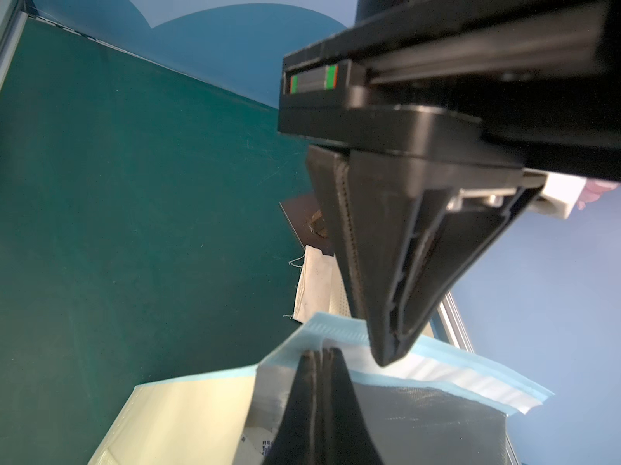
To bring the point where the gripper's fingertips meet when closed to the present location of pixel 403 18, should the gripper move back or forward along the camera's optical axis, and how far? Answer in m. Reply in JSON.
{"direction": "back", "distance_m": 0.038}

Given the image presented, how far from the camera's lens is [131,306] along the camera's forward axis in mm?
306

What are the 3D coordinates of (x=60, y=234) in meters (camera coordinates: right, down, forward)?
(-0.280, 0.001, 0.293)

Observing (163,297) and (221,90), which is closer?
(163,297)

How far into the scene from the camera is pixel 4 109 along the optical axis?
1.005 ft

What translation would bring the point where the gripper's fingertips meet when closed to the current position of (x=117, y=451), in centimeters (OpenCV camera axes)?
(-17.4, 13.7, 14.7)

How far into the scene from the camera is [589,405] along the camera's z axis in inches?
16.93

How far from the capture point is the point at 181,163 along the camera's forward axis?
41.6 centimetres

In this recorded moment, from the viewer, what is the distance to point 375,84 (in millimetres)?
74

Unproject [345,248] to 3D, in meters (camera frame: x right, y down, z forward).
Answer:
(0.013, 0.005, 0.095)

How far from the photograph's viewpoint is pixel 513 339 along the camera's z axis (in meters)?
0.509

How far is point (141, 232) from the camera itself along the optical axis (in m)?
0.343

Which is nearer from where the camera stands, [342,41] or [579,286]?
[342,41]

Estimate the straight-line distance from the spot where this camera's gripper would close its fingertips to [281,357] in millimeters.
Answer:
12

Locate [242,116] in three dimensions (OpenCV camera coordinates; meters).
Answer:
(-0.144, -0.231, 0.543)

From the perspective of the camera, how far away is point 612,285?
1.361ft

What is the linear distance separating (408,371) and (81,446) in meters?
0.301

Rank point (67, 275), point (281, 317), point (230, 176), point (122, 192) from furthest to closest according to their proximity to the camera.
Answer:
point (230, 176) > point (281, 317) > point (122, 192) > point (67, 275)

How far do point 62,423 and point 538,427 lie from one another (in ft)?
2.240

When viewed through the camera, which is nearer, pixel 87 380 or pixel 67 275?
pixel 87 380

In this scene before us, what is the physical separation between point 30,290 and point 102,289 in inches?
2.24

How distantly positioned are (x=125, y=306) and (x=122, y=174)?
16.8 centimetres

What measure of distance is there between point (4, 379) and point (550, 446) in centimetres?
74.4

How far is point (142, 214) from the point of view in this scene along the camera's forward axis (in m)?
0.352

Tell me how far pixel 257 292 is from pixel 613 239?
0.565 metres

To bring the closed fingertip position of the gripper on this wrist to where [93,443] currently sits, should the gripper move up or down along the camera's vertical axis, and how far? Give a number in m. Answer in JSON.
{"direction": "down", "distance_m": 0.135}

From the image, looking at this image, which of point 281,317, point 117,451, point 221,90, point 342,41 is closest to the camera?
point 342,41
